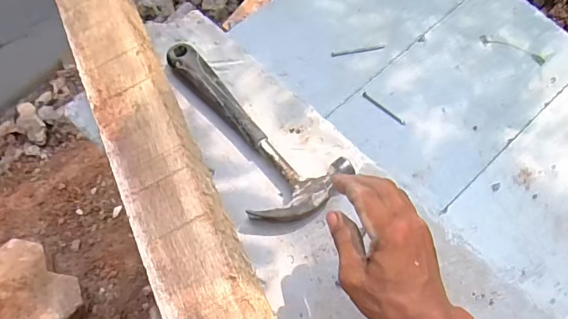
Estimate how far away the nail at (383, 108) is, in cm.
61.1
